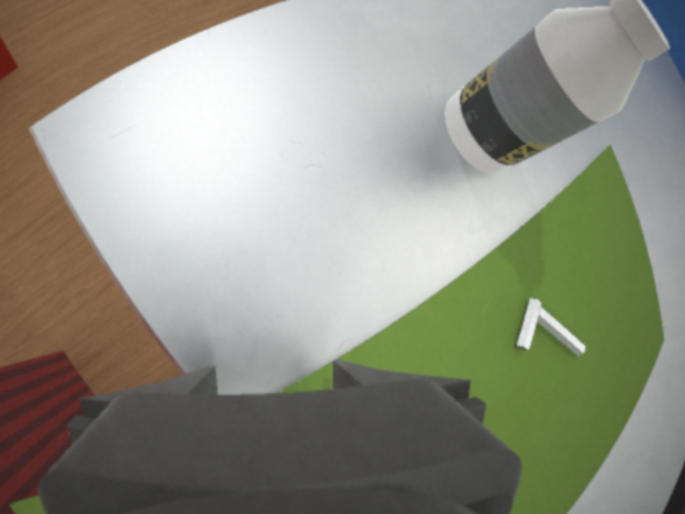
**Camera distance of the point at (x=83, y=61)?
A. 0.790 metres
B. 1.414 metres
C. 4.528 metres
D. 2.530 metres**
A. 0.790 metres

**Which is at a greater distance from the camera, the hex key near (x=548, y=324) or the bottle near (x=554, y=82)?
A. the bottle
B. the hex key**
B. the hex key

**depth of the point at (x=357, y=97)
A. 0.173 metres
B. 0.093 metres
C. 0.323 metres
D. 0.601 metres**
A. 0.173 metres

